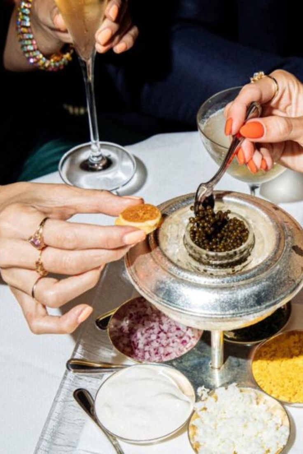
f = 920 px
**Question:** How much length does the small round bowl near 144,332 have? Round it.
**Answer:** Roughly 0.07 m.

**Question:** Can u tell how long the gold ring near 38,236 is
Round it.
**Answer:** Roughly 0.02 m.

